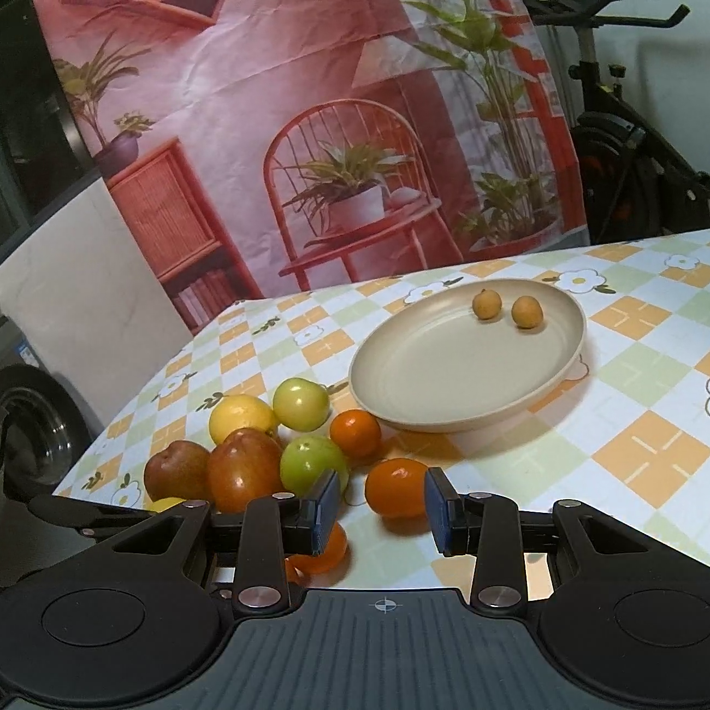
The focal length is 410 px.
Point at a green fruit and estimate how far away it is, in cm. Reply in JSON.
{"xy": [306, 457], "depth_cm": 24.7}
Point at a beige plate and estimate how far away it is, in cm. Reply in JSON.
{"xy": [433, 368], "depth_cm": 33.9}
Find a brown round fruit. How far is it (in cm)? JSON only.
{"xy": [528, 314], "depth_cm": 32.0}
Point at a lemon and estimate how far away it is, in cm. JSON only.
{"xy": [234, 413], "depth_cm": 31.4}
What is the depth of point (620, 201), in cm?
104.4
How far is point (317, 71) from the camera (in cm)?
74.9
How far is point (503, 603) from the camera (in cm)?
5.5
